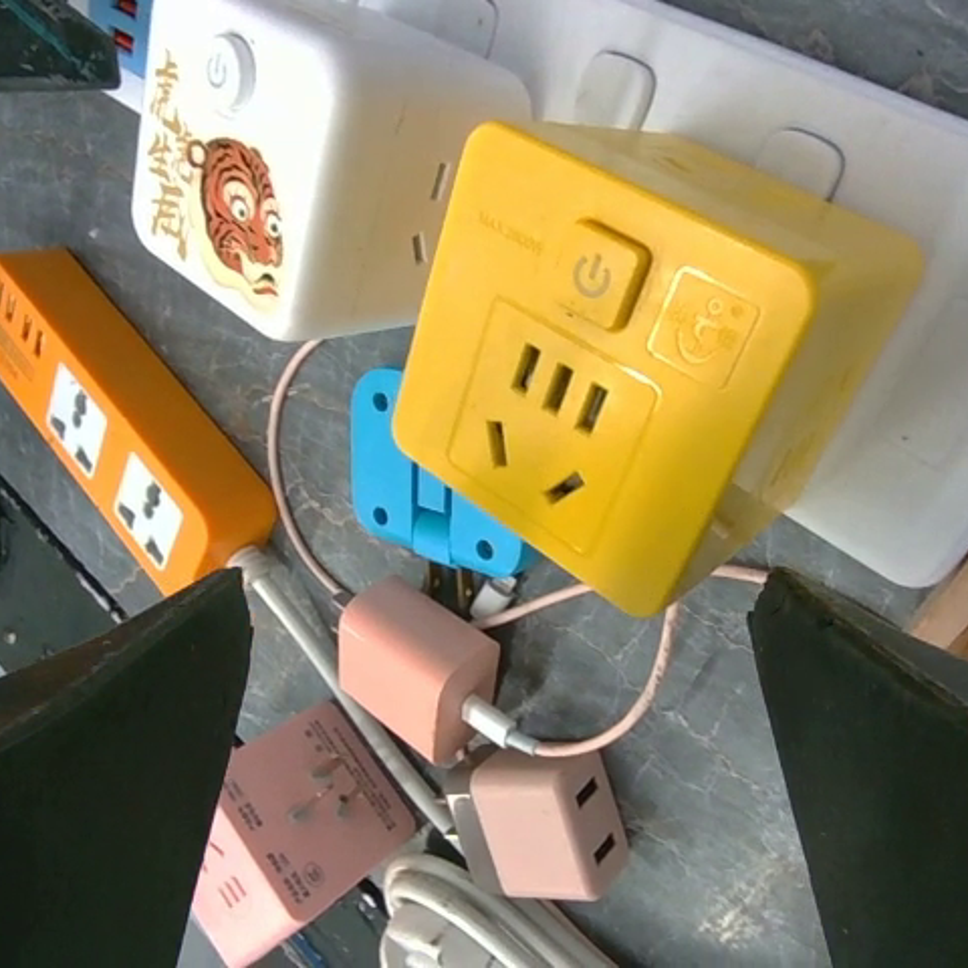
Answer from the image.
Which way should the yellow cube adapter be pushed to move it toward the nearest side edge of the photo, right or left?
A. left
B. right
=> B
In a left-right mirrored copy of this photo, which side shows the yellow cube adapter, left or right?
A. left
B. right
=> A
